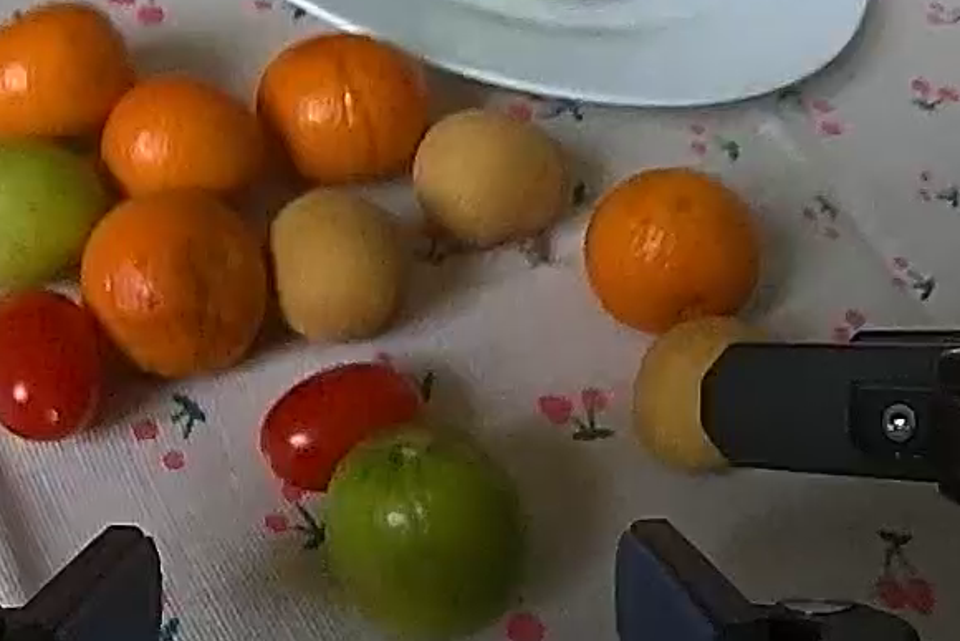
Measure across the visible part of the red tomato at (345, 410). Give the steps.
True size ≈ 2.7 cm
Endpoints: (269, 469), (399, 370)
Size in pixels = √((399 − 269)² + (469 − 370)²) = 163 px
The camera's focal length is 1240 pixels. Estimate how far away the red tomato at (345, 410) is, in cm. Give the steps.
Distance from the camera = focal length × true size ÷ size in pixels = 1240 × 2.7 ÷ 163 = 20.5 cm
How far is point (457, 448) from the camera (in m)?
0.181
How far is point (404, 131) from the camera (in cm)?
23.9
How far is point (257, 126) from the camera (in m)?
0.227
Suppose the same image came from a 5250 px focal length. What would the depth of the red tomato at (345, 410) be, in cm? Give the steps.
Distance from the camera = focal length × true size ÷ size in pixels = 5250 × 2.7 ÷ 163 = 87.0 cm
